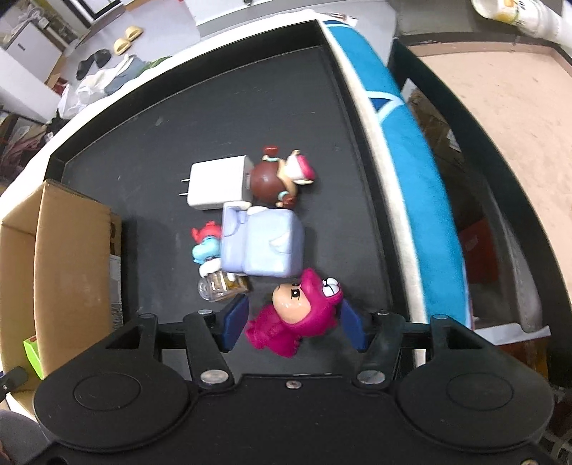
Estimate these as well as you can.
Between the black tray at (142,167) and the pink figurine at (296,315), the distance is 22.0 cm.
Relative to the camera, the surface at (439,295) sits at a depth of 15.5 cm.
In this image, the depth of the pink figurine at (296,315) is roughly 13.1 cm.
When the lavender block at (264,243) and the black tray at (142,167) are compared by distance to the camera, the closer is the lavender block.
Straight-line distance, the surface at (472,211) to the lavender block at (264,243): 47.6 cm.
In camera coordinates, the surface at (238,111) has a depth of 22.3 cm.
The camera depth at the surface at (306,81) is 21.4 cm.
A string stretched from the surface at (439,295) to the surface at (414,111) would measure 50.0 cm.
